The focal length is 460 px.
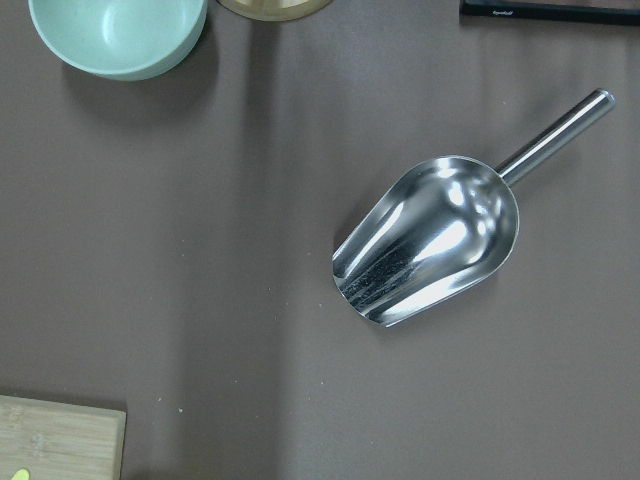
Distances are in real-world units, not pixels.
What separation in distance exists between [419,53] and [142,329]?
1.075 feet

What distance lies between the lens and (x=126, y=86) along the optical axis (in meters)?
0.397

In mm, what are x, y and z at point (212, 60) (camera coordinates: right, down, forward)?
(-93, -152, 396)

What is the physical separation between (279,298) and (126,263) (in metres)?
0.132

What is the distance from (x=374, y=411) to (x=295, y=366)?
73 millimetres

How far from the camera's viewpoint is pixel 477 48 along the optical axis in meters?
0.388

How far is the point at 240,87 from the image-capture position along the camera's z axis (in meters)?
0.394

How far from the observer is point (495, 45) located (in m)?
0.388

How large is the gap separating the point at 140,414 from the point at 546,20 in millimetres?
471

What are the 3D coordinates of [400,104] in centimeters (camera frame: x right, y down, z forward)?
(6.6, -11.2, 38.8)

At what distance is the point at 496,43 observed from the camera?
388 millimetres

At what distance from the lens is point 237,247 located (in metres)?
0.386

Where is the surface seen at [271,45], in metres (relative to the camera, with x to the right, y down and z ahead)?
(-0.042, -0.165, 0.395)

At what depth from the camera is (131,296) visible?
38.7 cm

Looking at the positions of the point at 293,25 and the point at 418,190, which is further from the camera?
the point at 293,25

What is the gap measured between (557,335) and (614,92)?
20.6 centimetres

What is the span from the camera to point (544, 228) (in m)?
0.377

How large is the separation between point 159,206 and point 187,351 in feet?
0.405

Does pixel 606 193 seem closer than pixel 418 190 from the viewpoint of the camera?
No

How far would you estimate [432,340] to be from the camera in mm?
376
